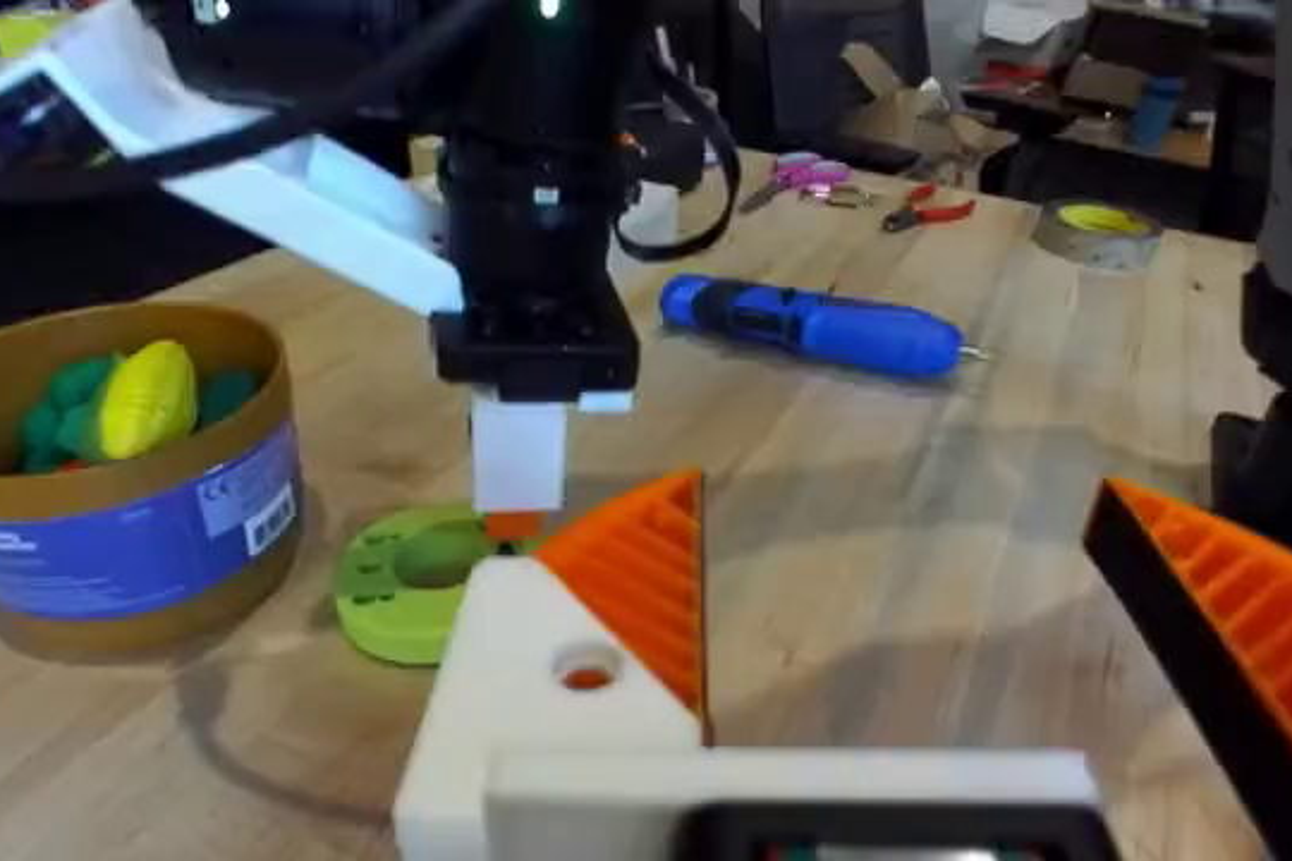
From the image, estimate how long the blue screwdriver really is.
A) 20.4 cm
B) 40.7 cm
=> A
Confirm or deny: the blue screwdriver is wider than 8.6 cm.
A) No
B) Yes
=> A
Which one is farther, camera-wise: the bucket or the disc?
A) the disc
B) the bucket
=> A
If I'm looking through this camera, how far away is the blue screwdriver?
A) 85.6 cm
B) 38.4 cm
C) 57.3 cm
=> C
